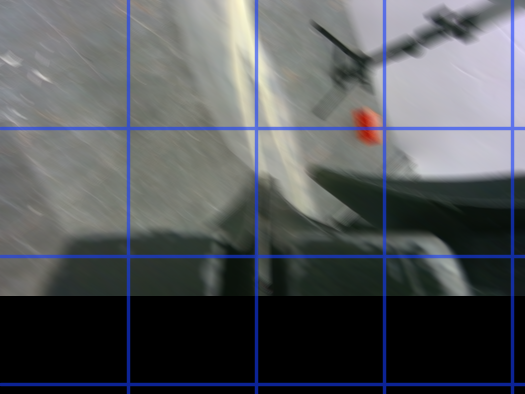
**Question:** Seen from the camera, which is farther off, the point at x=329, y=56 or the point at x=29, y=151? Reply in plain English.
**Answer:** Looks like the point at x=329, y=56.

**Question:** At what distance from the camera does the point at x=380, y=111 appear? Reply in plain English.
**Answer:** Close to 61.8 centimetres.

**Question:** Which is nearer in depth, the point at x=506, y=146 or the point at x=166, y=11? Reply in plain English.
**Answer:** The nearer one is the point at x=166, y=11.

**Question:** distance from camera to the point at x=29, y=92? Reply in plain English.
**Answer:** Depth: 25.1 centimetres.

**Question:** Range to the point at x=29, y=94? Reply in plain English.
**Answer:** I'd estimate 25.1 centimetres.

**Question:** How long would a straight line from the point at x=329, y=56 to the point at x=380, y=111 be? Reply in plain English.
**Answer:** About 19.0 centimetres apart.

